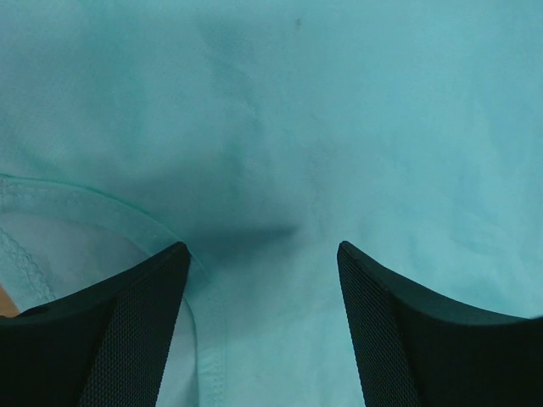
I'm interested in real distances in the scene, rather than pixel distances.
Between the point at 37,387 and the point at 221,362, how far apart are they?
0.434 ft

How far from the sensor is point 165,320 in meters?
0.123

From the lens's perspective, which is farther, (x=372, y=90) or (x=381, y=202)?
(x=381, y=202)

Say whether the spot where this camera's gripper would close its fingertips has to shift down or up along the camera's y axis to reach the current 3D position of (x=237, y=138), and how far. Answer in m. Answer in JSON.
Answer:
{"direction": "up", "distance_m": 0.049}

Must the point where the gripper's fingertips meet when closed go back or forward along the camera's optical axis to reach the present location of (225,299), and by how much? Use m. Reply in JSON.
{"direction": "forward", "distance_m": 0.020}

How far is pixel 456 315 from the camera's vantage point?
0.229 feet

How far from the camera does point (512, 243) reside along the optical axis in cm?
23.2

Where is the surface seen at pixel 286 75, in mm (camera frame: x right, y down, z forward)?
(6, -58, 145)

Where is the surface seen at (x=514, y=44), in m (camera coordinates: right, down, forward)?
(0.132, -0.089, 0.179)

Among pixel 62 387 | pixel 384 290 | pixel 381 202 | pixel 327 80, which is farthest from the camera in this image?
pixel 381 202

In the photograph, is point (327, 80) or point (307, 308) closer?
point (327, 80)

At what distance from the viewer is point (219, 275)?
164 mm

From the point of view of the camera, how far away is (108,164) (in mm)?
133

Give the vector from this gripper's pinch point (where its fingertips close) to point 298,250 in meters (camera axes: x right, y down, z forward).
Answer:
(0.019, 0.004, 0.026)

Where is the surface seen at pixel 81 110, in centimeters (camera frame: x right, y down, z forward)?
(-7.2, -3.7, 12.4)

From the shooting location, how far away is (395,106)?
0.549 feet

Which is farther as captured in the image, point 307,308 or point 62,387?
point 307,308

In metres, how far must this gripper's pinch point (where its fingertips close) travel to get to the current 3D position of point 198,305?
0.046

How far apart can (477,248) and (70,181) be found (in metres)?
0.238

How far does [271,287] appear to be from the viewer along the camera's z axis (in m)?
0.176

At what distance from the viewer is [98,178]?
0.133 meters

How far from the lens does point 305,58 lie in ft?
0.476

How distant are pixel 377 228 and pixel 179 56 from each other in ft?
0.436

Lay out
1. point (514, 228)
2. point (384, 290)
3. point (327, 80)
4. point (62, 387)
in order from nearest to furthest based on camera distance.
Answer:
point (62, 387) < point (384, 290) < point (327, 80) < point (514, 228)

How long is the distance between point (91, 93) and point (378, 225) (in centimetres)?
15.2

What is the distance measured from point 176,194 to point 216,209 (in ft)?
0.064

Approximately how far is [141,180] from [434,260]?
0.591 ft
